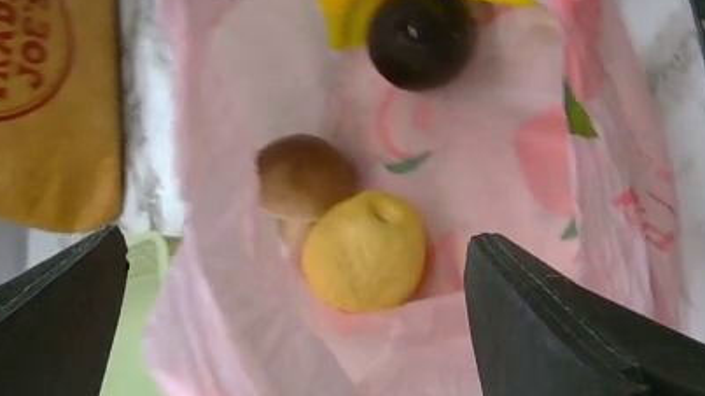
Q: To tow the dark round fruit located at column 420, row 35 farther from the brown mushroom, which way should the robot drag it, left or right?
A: Right
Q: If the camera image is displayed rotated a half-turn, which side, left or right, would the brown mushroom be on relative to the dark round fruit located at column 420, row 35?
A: Right
